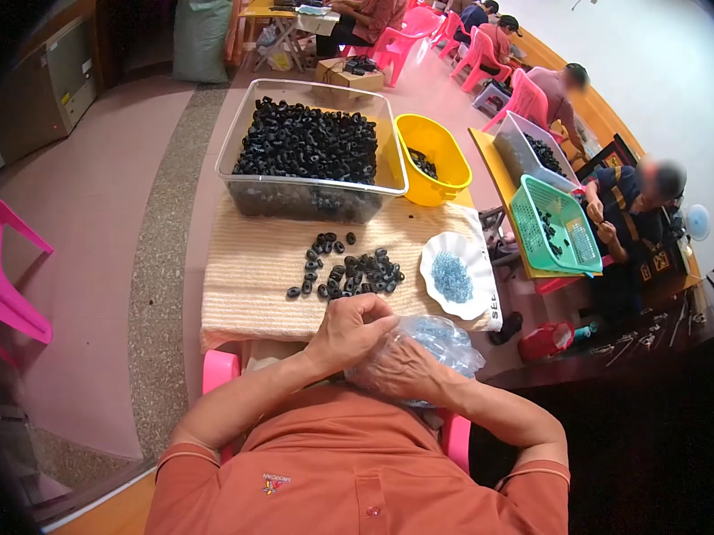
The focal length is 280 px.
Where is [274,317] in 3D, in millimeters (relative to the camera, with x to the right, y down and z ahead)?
(-134, 79, 426)

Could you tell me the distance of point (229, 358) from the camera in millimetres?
381

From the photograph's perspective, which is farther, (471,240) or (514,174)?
(514,174)

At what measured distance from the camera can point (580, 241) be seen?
2.531ft

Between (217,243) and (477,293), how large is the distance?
0.526m

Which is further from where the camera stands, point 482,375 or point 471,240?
point 482,375

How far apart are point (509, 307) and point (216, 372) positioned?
1.335 metres

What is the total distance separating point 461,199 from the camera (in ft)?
2.255

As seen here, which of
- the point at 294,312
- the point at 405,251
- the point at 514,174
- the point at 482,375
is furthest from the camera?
the point at 482,375

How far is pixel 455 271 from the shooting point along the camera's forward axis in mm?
522

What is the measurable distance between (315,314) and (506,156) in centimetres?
85.9

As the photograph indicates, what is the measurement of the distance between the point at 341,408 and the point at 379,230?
344 millimetres

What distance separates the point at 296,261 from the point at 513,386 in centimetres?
122.0

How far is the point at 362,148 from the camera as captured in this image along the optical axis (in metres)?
0.537

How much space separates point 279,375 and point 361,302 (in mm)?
137

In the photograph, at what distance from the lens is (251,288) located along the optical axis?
1.427ft

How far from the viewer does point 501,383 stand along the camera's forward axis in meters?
1.101

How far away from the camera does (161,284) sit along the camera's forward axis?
83.0cm

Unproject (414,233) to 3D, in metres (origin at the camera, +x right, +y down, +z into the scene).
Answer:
(0.123, -0.073, 0.576)

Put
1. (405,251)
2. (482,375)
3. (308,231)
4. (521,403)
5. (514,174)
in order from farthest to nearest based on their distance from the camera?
(482,375) > (514,174) > (405,251) > (308,231) > (521,403)

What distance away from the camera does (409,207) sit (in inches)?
23.15

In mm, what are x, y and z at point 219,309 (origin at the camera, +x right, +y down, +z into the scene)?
(-226, 68, 406)

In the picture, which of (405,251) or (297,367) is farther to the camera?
(405,251)
